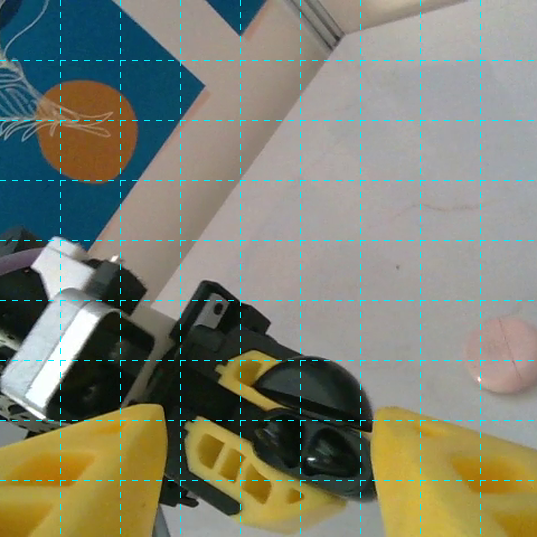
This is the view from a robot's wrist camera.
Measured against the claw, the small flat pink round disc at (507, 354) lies right.
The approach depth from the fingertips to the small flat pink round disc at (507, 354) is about 6 in.
